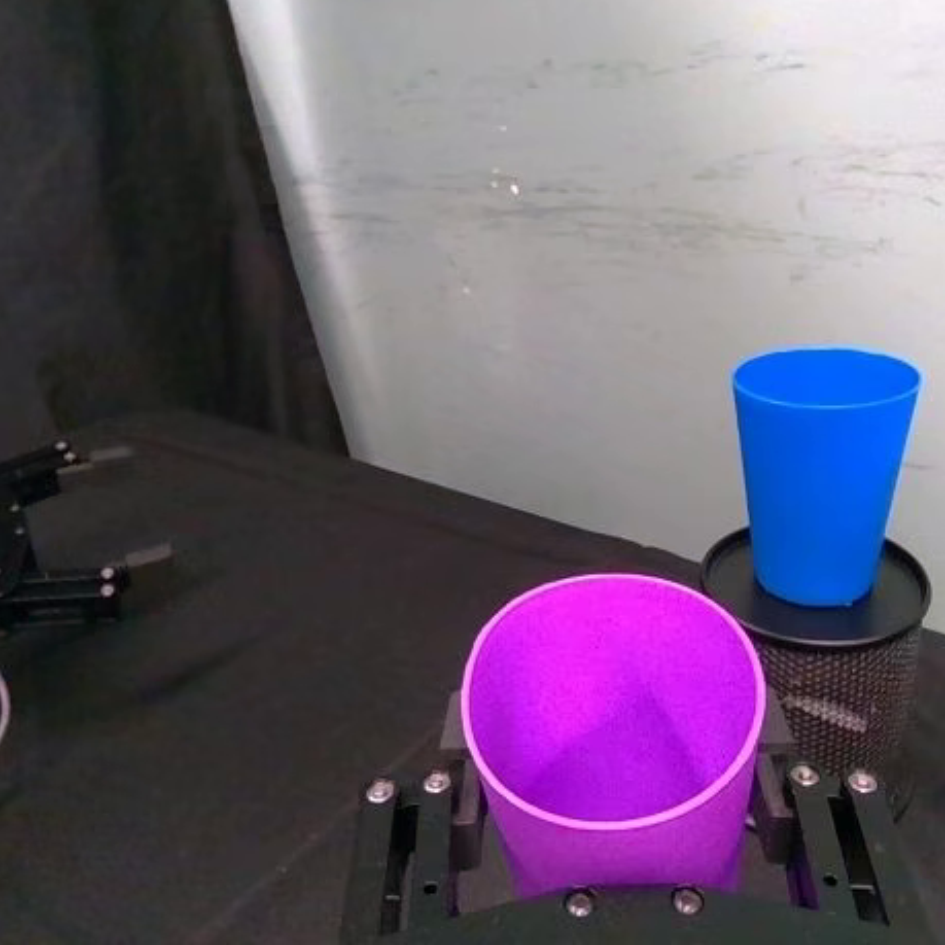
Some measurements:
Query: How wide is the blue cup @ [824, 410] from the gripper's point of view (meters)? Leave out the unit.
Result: 0.051
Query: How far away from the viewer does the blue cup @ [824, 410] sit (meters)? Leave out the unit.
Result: 0.257
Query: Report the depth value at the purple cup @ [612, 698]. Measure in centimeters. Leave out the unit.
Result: 16.9
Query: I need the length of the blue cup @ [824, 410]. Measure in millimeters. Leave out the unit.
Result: 102
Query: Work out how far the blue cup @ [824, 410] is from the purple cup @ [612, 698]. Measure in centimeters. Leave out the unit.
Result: 13.1
